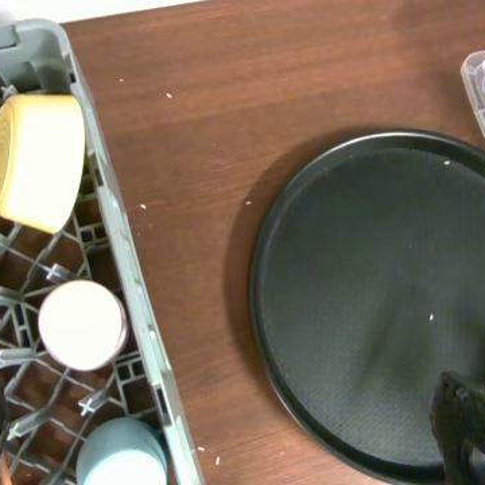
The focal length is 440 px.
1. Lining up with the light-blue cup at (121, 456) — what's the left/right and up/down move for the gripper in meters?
left by 0.070m / down by 0.193m
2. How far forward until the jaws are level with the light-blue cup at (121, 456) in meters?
about 0.136m
